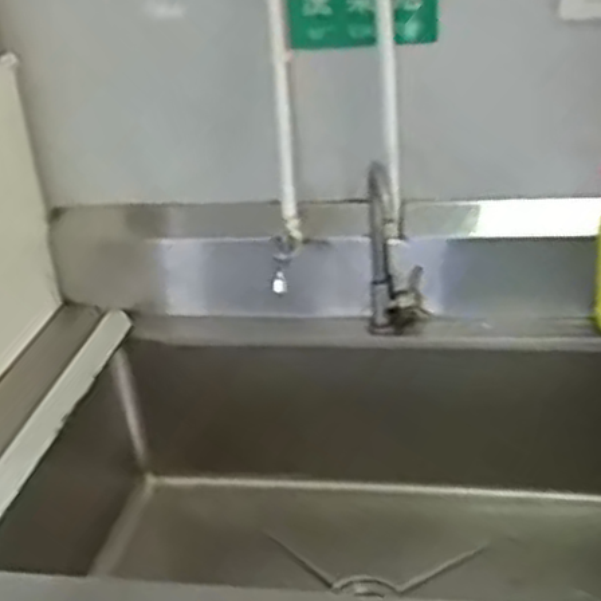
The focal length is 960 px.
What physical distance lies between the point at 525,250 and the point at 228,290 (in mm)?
446

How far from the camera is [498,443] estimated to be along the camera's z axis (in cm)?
142.0

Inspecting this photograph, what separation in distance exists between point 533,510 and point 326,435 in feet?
1.069

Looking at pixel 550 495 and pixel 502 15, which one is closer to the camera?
pixel 502 15

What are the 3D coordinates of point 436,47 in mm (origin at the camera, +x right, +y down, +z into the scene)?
(182, -338, 1289)

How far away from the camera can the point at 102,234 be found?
1.477 metres

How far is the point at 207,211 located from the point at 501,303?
0.458 meters

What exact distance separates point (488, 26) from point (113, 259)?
0.652 metres

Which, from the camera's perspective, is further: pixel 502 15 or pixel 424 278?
pixel 424 278

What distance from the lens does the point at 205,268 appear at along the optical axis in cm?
147.1

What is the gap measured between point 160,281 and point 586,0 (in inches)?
28.83

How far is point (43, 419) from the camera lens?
1.246 metres

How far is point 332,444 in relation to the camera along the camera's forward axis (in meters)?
1.497

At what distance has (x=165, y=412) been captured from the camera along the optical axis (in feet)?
4.932

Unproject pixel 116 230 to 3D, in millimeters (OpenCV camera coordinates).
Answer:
(-283, -108, 1478)

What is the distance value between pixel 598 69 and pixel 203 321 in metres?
0.677

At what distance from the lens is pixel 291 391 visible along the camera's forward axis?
4.805 ft

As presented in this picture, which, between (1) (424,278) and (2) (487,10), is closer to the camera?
(2) (487,10)

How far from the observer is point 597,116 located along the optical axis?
1.408 meters

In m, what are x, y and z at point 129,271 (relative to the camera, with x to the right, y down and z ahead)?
(-0.265, -0.045, 1.493)

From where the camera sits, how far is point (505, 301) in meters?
1.400
